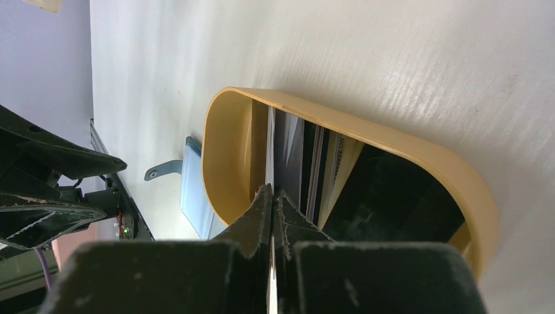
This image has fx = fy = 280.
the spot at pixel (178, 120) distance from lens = 35.6 cm.
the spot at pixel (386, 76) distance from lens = 15.3 cm.
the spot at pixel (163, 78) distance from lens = 37.3 cm.
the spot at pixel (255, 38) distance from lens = 22.9 cm.
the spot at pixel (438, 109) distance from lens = 13.6 cm.
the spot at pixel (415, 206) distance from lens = 13.1 cm.
